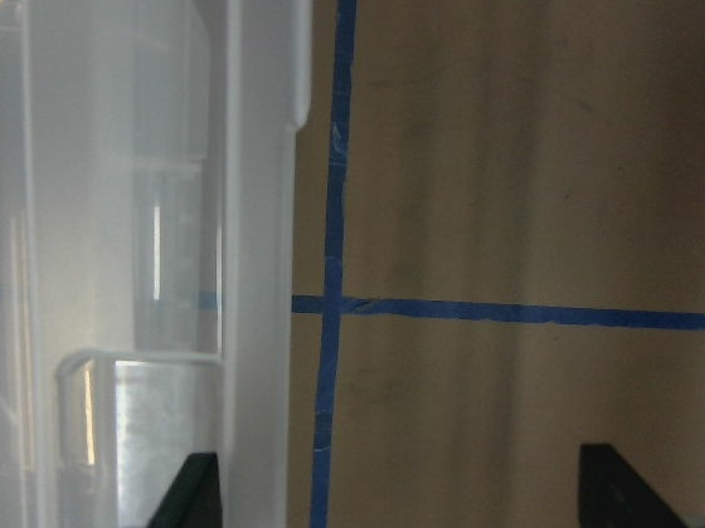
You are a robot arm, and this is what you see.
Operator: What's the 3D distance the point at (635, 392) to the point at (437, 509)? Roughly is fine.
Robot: 13 cm
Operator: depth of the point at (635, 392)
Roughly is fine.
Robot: 34 cm
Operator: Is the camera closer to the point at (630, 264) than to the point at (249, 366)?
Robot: No
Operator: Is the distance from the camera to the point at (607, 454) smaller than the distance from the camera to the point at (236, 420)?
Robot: Yes
